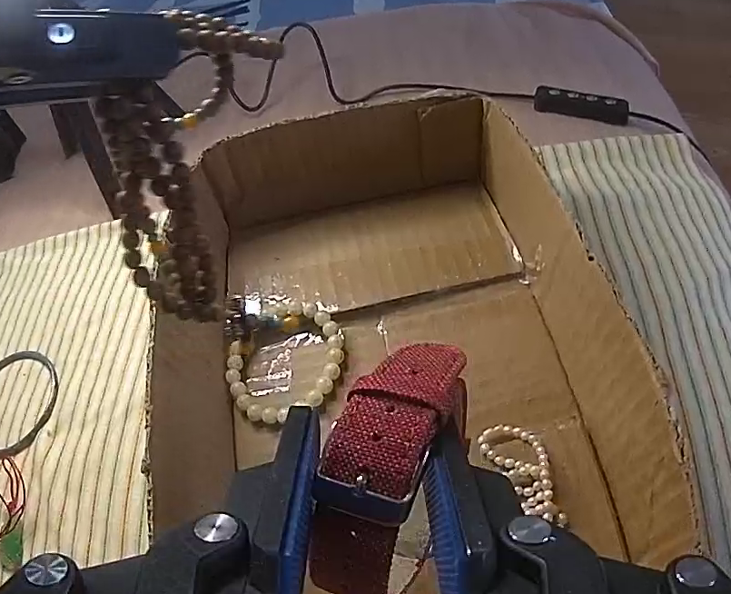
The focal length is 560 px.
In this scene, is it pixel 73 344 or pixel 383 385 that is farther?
pixel 73 344

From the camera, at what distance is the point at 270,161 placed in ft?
0.98

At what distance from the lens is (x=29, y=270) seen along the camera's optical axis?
344 millimetres

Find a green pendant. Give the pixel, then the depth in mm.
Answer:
(8, 518), 235 mm

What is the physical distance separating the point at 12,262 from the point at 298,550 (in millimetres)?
375

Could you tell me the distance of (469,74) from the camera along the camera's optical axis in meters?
0.41

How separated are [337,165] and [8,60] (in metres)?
0.23

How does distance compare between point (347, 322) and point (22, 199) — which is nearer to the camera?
point (347, 322)

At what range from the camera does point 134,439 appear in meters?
0.26

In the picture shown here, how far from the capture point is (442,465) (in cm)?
9.7

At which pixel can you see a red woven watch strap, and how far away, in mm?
[390, 454], 100 mm

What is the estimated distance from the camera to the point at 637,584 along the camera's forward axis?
0.221ft

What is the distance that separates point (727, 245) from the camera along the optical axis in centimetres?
27.7

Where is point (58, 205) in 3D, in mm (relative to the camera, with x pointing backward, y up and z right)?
(-394, 71, -245)

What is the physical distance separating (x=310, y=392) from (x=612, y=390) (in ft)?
0.43

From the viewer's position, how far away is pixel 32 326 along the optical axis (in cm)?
31.4

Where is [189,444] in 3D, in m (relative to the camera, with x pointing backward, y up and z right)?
(-0.210, -0.059, -0.070)

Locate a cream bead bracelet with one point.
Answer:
[285,372]

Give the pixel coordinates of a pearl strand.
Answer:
[526, 468]

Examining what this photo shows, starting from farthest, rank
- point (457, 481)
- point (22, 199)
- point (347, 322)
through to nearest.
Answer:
point (22, 199) > point (347, 322) > point (457, 481)

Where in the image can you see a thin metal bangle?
[14,404]

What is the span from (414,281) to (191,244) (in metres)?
0.15
